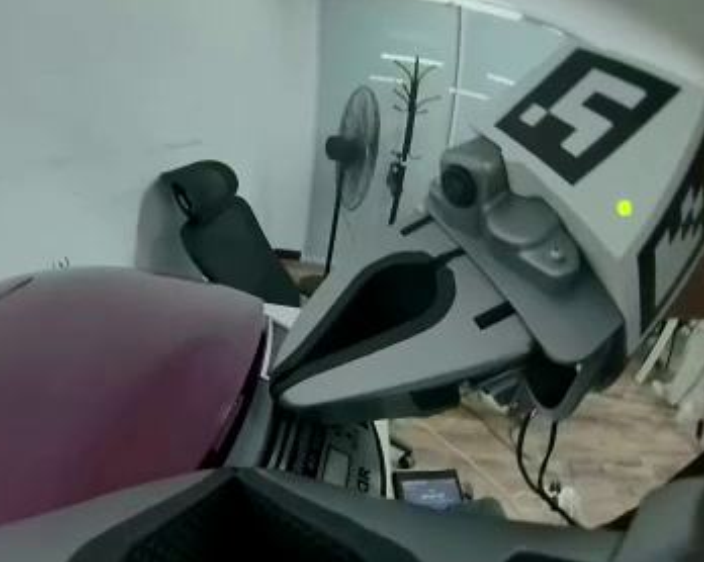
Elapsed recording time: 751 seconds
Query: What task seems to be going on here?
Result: A gripper seems to be working at or near a rounded appliance, perhaps to open it or press its controls.
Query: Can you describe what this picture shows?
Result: A wrist or hand-held camera view shows grey gripper parts and a block with black-and-white markers beside a rounded maroon object with a control panel, with an office chair, a standing fan and a coat rack in the background.
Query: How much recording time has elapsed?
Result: The elapsed recording time is 751 seconds.
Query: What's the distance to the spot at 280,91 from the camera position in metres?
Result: 2.06 metres
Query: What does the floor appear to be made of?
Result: The floor looks like wood or wood-effect planks.
